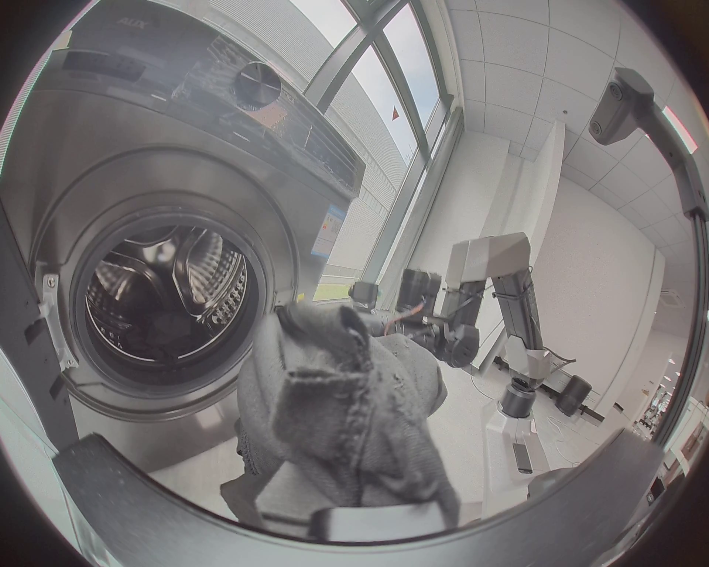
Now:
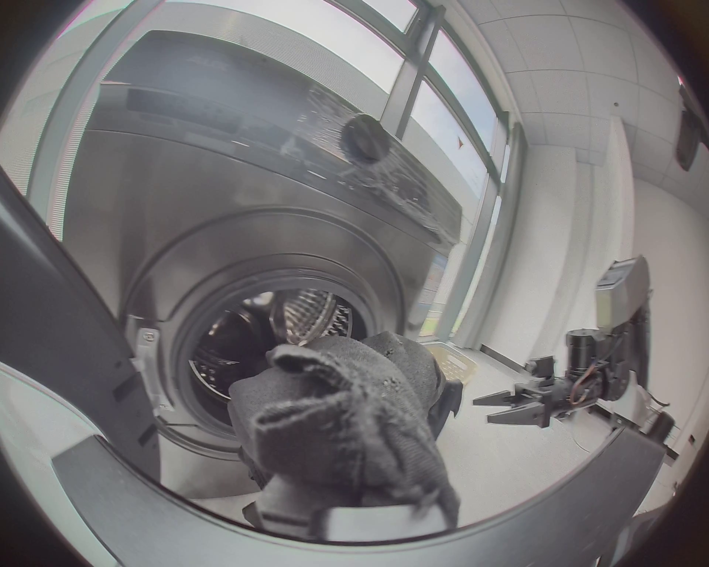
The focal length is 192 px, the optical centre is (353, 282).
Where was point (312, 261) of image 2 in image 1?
[193, 198]
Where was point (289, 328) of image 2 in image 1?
[196, 287]
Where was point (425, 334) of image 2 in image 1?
[345, 296]
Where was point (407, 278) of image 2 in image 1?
[299, 225]
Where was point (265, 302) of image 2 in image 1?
[168, 258]
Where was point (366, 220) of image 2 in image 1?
[249, 161]
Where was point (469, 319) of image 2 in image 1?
[386, 282]
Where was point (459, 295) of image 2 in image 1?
[377, 259]
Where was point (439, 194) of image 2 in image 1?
[338, 146]
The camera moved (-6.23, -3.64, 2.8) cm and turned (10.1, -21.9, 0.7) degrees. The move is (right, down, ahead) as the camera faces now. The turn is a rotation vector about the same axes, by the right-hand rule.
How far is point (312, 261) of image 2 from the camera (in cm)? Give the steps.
Same point in image 1: (193, 198)
Lens distortion: too large to triangulate
Estimated depth ≈ 22.6 cm
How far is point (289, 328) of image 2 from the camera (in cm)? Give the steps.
Same point in image 1: (196, 287)
Lens distortion: too large to triangulate
Estimated depth ≈ 57.4 cm
